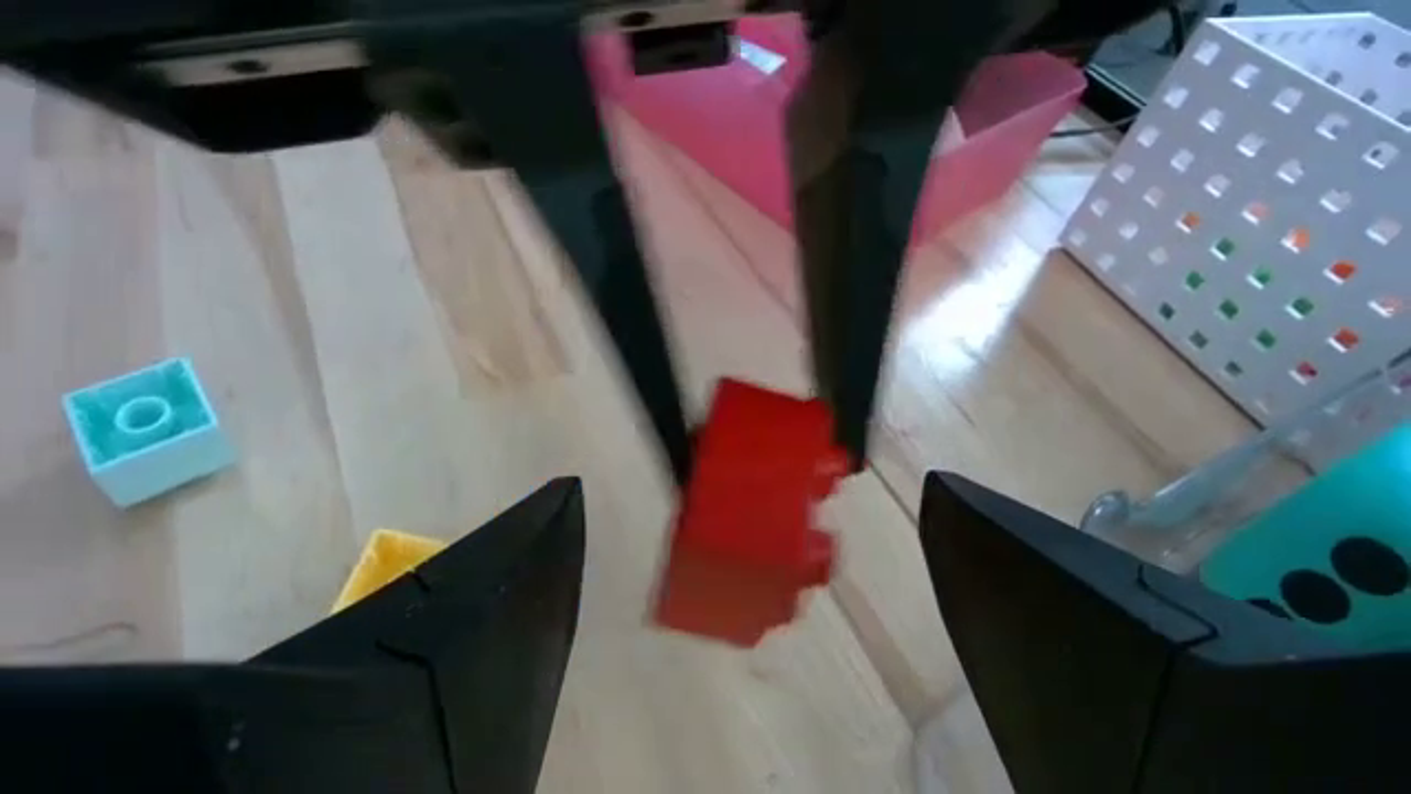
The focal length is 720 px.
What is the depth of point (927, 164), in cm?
11.0
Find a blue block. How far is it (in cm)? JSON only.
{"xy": [144, 426], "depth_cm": 21.3}
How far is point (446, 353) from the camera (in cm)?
27.1
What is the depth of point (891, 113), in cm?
10.6
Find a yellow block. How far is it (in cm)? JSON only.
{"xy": [393, 552], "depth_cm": 19.5}
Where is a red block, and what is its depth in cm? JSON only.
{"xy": [752, 552], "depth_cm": 10.0}
